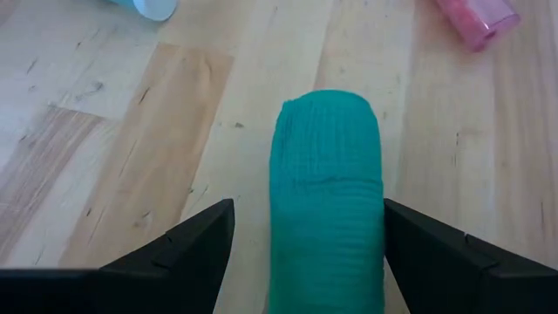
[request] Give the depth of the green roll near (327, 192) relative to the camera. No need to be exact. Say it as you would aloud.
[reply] nine centimetres
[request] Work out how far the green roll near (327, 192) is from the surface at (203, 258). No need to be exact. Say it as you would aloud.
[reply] four centimetres
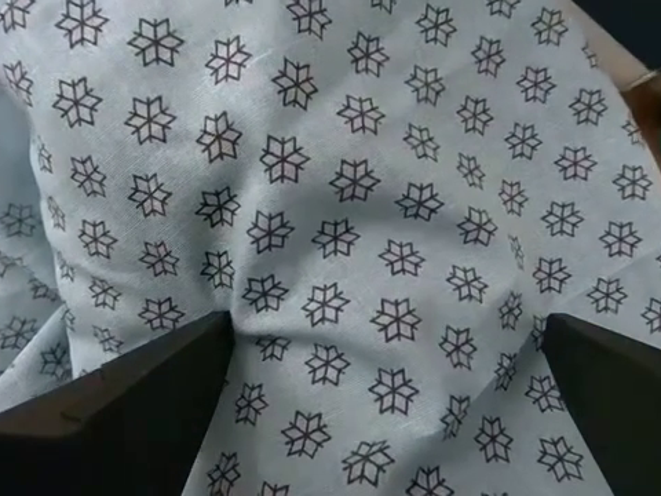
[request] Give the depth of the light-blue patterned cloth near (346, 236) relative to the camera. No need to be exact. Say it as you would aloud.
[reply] ten centimetres
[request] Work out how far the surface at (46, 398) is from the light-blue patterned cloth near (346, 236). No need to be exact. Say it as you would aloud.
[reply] six centimetres
